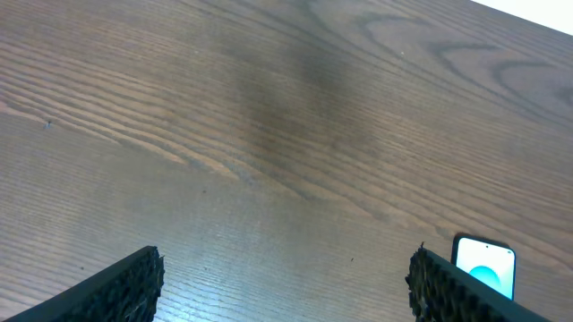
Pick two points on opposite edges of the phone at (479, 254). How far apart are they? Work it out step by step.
Physical span ~ 8.0 cm
Edges: (455, 239), (514, 275)
Span in the image = sqrt((514 - 455)**2 + (275 - 239)**2) = 69 px
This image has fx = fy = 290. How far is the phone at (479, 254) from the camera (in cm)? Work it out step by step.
Distance = focal length * physical span / span in the image = 290 * 8.0 / 69 = 33.6 cm
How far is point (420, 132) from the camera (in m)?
0.374
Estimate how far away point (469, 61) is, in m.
0.407
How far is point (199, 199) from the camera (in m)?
0.322
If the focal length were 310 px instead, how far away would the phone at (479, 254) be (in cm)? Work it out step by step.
Distance = focal length * physical span / span in the image = 310 * 8.0 / 69 = 35.9 cm
